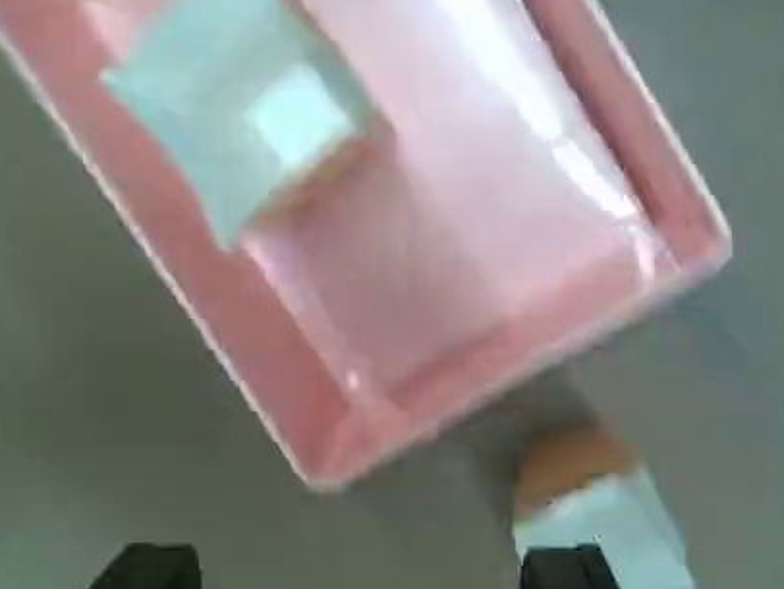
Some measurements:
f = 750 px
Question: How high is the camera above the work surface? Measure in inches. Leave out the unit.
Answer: 17.8

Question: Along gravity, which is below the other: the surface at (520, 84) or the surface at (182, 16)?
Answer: surface at (520, 84)

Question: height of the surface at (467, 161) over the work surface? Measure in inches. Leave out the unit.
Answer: 0.0

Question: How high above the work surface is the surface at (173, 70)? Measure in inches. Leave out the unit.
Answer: 5.6

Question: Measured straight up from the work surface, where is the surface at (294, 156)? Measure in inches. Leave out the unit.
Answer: 5.6

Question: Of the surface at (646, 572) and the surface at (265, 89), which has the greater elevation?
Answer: surface at (265, 89)

